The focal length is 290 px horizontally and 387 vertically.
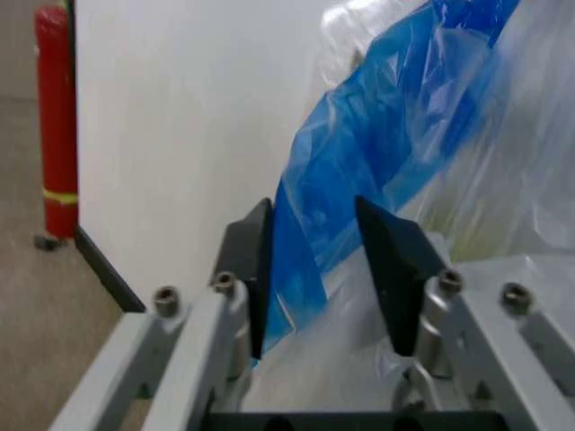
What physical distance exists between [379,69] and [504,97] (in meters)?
0.110

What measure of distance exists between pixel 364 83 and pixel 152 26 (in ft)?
1.459

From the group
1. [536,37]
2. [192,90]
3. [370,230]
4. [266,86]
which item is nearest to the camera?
[370,230]

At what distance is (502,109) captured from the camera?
0.199m

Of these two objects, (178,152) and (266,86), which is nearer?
(266,86)

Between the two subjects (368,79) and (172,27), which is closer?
(368,79)

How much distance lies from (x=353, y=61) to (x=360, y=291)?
0.506 feet

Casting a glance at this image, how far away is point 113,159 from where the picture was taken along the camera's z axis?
23.46 inches

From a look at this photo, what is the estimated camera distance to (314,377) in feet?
0.931

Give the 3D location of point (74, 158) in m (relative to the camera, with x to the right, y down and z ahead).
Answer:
(-0.528, -0.117, 0.726)

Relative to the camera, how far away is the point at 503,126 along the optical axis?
19.9 cm

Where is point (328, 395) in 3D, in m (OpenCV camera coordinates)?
(0.041, 0.124, 0.275)

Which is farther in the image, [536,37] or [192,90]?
[192,90]

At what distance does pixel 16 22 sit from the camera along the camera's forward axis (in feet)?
4.913

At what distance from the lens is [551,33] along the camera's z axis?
7.14 inches

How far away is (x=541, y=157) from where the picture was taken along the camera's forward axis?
0.602 ft

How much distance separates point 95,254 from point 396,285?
0.780 metres

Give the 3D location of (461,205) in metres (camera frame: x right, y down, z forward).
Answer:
(0.132, -0.009, 0.217)

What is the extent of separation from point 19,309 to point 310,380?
61.7cm

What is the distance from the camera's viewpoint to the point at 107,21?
0.546 meters

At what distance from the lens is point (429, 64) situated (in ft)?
0.527

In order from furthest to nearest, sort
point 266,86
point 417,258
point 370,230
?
point 266,86 > point 370,230 > point 417,258

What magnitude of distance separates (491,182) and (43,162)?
37.04 inches
